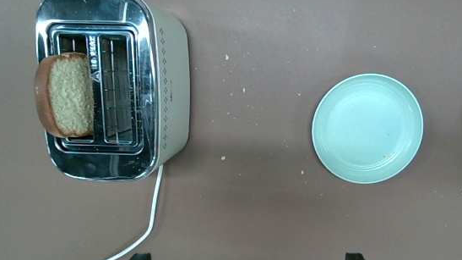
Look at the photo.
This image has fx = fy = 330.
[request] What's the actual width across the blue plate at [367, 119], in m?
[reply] 0.198 m
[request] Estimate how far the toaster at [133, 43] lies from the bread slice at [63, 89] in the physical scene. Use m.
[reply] 0.099 m
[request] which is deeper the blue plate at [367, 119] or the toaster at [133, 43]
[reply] The blue plate
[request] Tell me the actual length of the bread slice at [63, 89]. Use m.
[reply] 0.099 m
